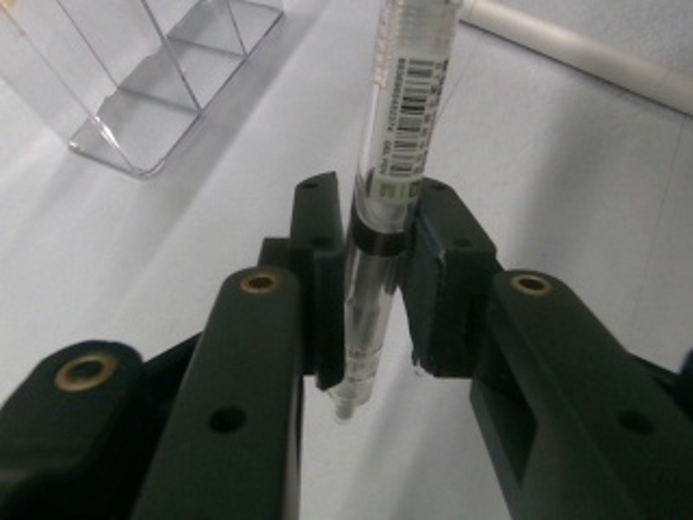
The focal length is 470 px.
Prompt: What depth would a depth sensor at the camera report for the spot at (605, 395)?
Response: ~54 mm

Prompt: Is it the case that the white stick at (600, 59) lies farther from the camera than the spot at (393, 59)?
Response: yep

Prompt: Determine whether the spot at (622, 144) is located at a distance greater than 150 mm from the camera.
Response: yep

